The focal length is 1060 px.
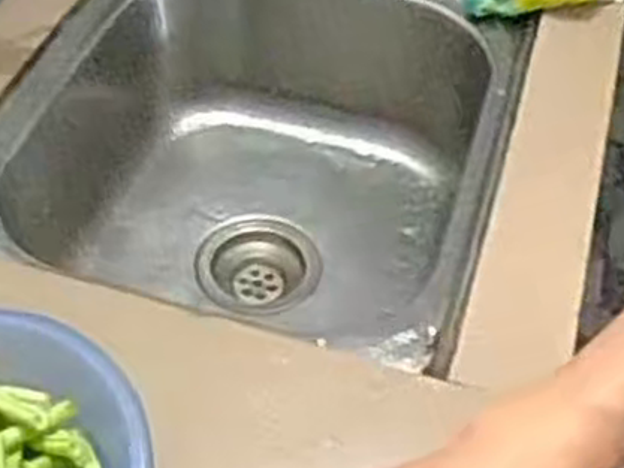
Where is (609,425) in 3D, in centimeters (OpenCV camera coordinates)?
(10.2, 6.5, 38.1)

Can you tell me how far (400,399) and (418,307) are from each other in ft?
0.272

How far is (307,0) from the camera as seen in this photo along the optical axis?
3.096ft

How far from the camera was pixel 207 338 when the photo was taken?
0.634 m

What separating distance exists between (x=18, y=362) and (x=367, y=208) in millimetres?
485

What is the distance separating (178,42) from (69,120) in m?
0.125

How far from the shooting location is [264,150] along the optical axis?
1.026 meters

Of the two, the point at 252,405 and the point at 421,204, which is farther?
the point at 421,204

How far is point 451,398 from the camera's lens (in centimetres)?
61.0

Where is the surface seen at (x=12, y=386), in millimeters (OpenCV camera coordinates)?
(-157, 80, 557)

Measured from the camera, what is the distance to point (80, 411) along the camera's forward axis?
1.786 ft

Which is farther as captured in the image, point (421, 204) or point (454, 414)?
point (421, 204)

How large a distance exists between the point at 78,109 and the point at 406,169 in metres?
0.307

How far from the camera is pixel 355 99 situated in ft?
3.204

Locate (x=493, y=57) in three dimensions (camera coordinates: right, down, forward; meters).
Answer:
(0.155, -0.152, 0.909)

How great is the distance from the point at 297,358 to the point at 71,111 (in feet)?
1.371

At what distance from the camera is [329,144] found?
39.38 inches

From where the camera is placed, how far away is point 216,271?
93.6 cm

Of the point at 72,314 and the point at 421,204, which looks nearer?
the point at 72,314

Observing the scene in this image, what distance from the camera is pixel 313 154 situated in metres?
1.008
